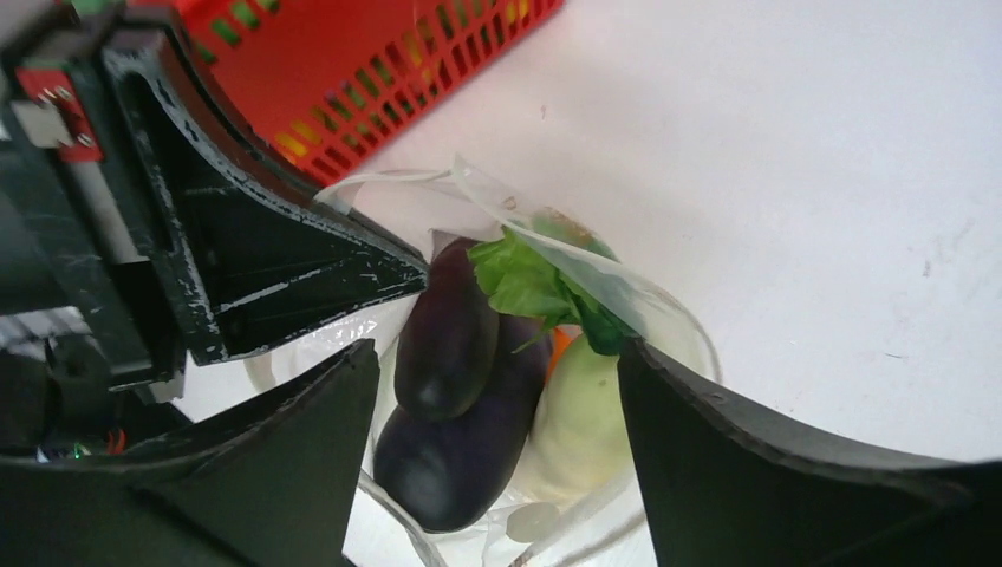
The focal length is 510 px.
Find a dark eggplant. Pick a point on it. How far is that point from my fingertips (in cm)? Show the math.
Where the fingertips would meet: at (497, 349), depth ≈ 14.9 cm
Dark eggplant: at (455, 391), depth ≈ 20.9 cm
Forward = object depth - fingertip depth = 20.9 - 14.9 = 6.0 cm
Right of the fingertips ≈ -1.8 cm
Down from the fingertips ≈ 2.5 cm
Total distance = √(forward² + right² + down²) = √(6.0² + (-1.8)² + 2.5²) = 6.7 cm
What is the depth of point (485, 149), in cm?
45.8
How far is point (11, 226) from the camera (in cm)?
12.0
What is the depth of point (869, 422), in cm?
34.5
